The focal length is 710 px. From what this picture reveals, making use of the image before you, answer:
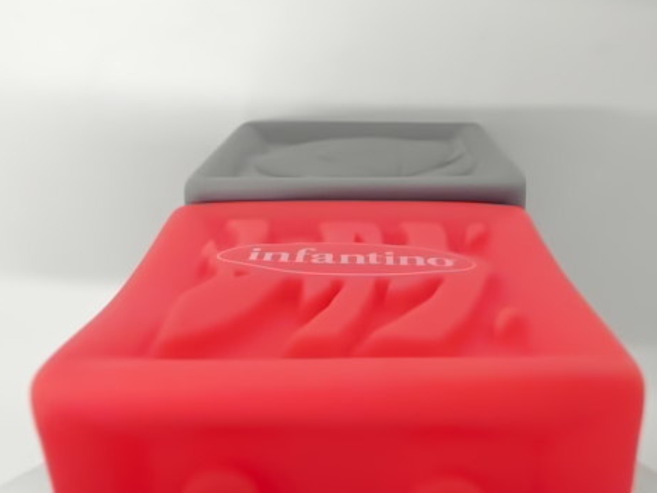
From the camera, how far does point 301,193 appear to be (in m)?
0.114

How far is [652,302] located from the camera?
0.560 feet

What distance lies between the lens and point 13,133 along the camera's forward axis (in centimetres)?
16.8

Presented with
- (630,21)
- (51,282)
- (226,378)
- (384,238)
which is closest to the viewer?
(226,378)

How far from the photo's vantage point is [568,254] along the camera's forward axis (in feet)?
0.552

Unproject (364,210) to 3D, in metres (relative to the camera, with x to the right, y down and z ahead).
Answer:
(0.005, -0.005, 0.106)

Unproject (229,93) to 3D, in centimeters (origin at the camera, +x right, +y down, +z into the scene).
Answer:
(-2.2, -3.5, 16.2)

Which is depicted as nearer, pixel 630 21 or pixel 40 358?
pixel 630 21

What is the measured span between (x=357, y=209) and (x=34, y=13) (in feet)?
0.322

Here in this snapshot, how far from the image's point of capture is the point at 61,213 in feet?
0.570

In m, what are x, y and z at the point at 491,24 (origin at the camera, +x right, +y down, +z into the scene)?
(0.036, -0.049, 0.153)

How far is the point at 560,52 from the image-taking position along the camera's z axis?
0.154 m

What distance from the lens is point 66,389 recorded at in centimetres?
6.8

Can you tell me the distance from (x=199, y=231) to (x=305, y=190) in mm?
23

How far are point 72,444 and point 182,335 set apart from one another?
14 millimetres

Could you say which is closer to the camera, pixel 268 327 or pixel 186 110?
pixel 268 327

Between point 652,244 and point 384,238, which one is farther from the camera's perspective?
point 652,244

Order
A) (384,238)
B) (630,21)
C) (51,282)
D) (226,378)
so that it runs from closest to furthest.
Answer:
(226,378) → (384,238) → (630,21) → (51,282)

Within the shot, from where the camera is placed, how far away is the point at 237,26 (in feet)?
0.516

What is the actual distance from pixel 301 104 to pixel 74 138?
53 millimetres

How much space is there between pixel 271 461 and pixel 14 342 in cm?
13.8

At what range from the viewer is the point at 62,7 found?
15.9 cm
